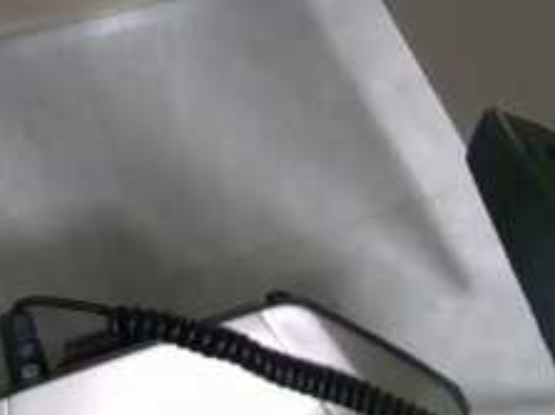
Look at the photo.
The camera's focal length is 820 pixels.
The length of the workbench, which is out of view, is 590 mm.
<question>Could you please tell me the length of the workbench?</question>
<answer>The workbench is 590 mm long.</answer>
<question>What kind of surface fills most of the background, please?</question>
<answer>It is a smooth grey surface that looks like a tiled floor.</answer>
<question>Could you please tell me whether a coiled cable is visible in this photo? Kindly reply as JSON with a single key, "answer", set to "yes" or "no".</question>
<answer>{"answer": "yes"}</answer>
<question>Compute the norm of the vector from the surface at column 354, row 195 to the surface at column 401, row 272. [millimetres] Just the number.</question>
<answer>91</answer>
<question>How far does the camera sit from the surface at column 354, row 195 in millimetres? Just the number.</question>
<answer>852</answer>
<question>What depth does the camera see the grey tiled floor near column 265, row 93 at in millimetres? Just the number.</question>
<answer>827</answer>
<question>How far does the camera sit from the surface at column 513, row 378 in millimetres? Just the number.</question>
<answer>892</answer>
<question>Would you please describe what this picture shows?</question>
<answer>The picture shows a grey floor-like surface with a white, dark-edged object and a black cord at the bottom, and a dark object at the right edge.</answer>
